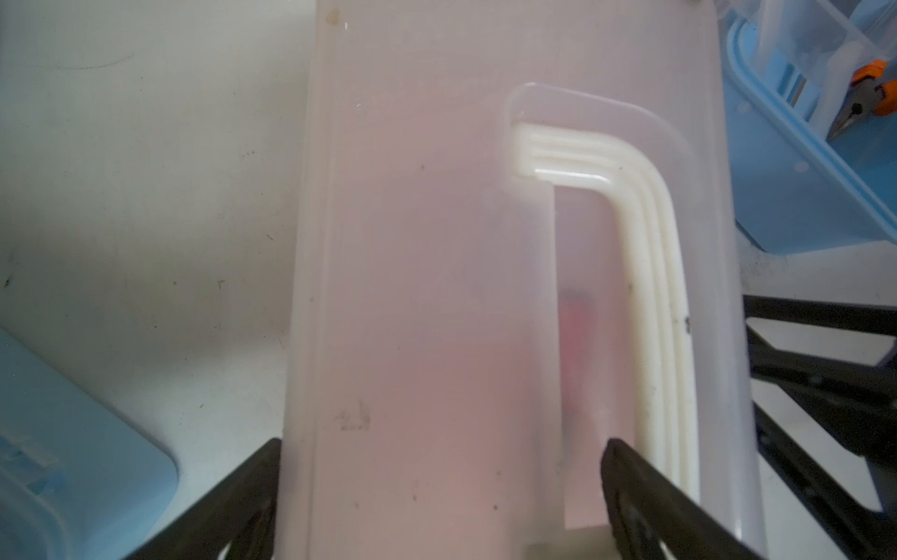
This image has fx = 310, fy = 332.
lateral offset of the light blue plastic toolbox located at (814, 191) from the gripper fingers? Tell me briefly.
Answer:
Just about 22.0 cm right.
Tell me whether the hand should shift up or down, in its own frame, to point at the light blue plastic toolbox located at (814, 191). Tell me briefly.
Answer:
The gripper should go up.
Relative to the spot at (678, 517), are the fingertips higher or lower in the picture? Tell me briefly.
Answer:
In the picture, the fingertips appear higher than the spot at (678, 517).
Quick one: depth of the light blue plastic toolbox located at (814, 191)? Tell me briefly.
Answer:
18.7 cm, roughly.
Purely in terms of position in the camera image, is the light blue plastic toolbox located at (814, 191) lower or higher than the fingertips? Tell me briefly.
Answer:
The light blue plastic toolbox located at (814, 191) is higher in the camera image.
